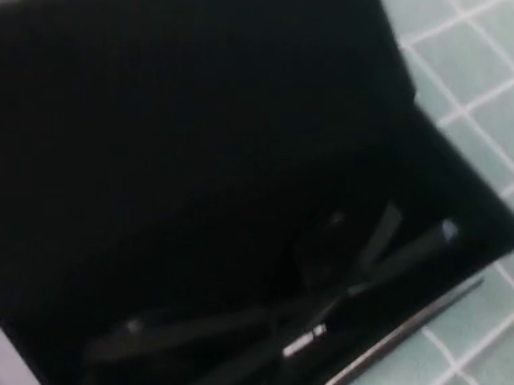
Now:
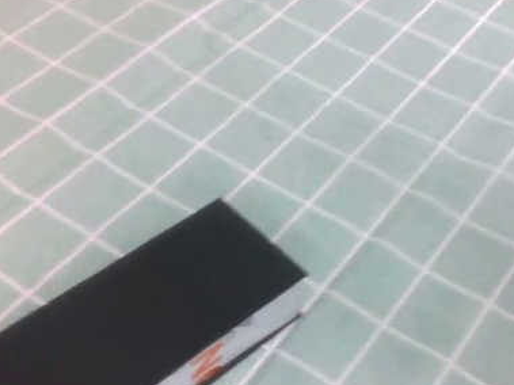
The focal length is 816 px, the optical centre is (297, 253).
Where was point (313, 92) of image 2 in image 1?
out of view
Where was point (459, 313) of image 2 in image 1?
out of view
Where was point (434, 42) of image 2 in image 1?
out of view
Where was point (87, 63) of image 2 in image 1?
out of view
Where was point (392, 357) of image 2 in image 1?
out of view
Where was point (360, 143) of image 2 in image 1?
out of view
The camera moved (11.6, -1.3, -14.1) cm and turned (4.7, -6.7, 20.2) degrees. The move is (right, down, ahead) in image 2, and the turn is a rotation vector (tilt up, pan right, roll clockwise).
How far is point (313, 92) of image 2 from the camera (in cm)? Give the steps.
Same point in image 1: out of view, so can't triangulate
Depth by eye ≈ 52.8 cm
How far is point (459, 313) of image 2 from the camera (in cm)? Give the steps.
Same point in image 1: out of view, so can't triangulate
Depth by eye ≈ 43.2 cm
